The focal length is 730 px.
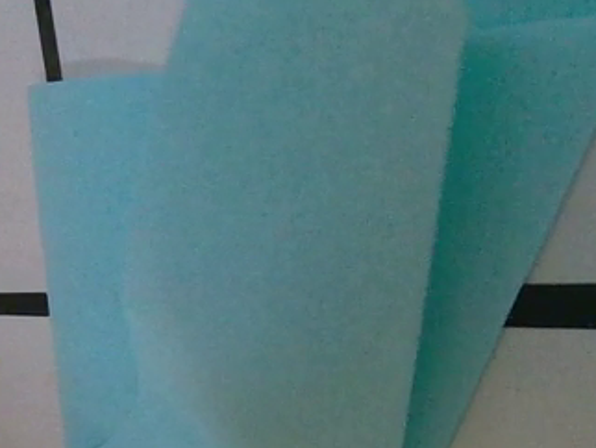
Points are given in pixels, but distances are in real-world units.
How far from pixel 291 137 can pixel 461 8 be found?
0.022 m

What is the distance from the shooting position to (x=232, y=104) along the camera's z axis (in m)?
0.084

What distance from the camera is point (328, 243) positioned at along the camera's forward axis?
7.8cm

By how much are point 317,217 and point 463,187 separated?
1.6 centimetres

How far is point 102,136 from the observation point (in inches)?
3.88

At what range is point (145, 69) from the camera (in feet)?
0.307

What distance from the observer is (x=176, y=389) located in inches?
3.77

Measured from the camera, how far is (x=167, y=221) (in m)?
0.092

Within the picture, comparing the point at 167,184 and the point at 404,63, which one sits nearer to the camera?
the point at 404,63

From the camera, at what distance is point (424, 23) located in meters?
0.067

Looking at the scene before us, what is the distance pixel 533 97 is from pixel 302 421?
1.69 inches

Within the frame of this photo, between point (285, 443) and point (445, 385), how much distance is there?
0.075 ft

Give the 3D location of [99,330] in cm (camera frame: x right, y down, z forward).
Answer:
(-3.0, 1.6, 10.6)

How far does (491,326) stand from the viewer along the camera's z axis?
69 mm

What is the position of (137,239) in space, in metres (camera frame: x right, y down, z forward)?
(-0.021, 0.002, 0.096)

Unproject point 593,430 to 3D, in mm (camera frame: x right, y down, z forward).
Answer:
(26, 18, 64)

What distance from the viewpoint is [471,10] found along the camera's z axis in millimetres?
67

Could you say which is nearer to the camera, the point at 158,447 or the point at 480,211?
the point at 480,211

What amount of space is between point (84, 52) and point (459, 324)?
0.206 ft

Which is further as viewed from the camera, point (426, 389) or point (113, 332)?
point (113, 332)
